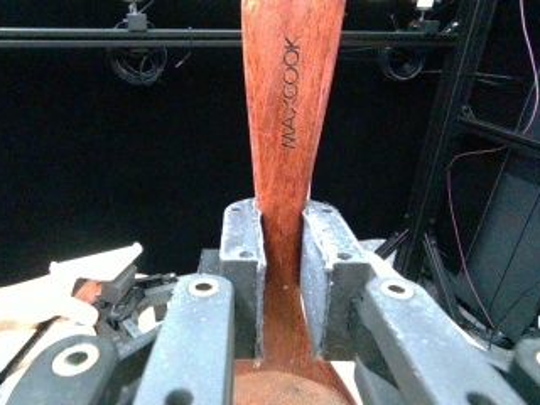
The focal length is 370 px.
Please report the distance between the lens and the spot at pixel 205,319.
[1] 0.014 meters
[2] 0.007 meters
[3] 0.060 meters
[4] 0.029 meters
3
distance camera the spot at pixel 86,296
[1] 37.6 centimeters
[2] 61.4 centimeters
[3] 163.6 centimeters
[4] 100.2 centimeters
1
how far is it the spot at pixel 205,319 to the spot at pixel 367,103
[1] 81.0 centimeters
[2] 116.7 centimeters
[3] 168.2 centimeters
2
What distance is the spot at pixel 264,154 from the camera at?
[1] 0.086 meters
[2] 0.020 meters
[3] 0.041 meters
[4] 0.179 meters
1
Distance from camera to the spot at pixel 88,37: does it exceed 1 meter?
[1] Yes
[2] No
2
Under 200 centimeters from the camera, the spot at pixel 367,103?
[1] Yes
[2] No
1
